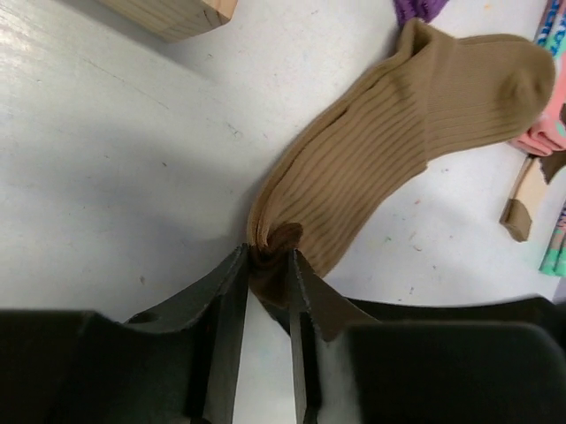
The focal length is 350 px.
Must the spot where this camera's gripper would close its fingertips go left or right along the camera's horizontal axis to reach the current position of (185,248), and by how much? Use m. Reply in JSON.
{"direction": "left", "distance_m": 0.038}

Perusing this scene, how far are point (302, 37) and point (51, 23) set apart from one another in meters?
0.104

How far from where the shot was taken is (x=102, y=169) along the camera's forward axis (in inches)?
5.11

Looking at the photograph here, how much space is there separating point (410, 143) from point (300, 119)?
78mm

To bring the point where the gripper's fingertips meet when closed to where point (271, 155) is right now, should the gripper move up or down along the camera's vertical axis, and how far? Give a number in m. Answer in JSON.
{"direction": "up", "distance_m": 0.047}

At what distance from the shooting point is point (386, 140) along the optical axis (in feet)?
0.666

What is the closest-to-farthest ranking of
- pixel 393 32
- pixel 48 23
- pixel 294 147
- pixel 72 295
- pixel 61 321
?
pixel 61 321 → pixel 48 23 → pixel 72 295 → pixel 294 147 → pixel 393 32

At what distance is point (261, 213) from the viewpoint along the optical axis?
0.171 m

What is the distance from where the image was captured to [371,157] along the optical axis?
0.201m

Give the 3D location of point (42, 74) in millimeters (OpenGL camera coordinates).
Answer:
(-78, 46, -112)

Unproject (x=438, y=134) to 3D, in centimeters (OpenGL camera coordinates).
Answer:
(10.5, 5.3, -23.1)

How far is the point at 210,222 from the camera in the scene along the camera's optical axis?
0.535 ft

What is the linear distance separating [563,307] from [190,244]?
0.477 ft

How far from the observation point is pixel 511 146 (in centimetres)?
33.3

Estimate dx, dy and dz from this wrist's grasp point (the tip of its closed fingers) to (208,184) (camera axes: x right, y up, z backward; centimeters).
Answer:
(-2.7, 3.1, -0.8)

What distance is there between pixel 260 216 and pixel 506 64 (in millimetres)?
214

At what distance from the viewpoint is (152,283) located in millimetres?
153

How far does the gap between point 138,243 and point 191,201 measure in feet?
0.093

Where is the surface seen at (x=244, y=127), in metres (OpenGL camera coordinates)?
(-0.017, 0.040, -0.161)

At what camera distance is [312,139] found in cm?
18.1

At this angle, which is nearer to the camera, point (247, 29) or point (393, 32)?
point (247, 29)

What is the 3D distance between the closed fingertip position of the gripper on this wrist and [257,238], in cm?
2.3

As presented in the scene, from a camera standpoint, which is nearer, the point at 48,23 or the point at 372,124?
the point at 48,23

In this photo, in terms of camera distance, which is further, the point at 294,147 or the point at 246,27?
the point at 294,147

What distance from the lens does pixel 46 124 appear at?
0.382ft

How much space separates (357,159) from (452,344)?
171 mm

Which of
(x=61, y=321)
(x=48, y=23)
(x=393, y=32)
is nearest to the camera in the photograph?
(x=61, y=321)
